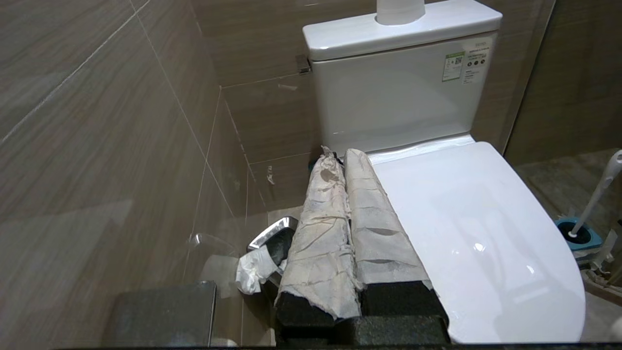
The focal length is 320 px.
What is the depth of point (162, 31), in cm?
56.6
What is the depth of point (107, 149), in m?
0.358
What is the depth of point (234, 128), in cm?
103.3
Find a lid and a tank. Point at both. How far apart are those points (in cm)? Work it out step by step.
Lid: pixel (489, 243), depth ~ 59.6 cm
Tank: pixel (400, 73), depth ~ 70.7 cm
Difference across the image ~ 38.5 cm
Depth difference = 70.7 - 59.6 = 11.1 cm
Straight-line distance = sqrt(difference across the image**2 + depth difference**2) = sqrt(38.5**2 + 11.1**2) = 40.1 cm
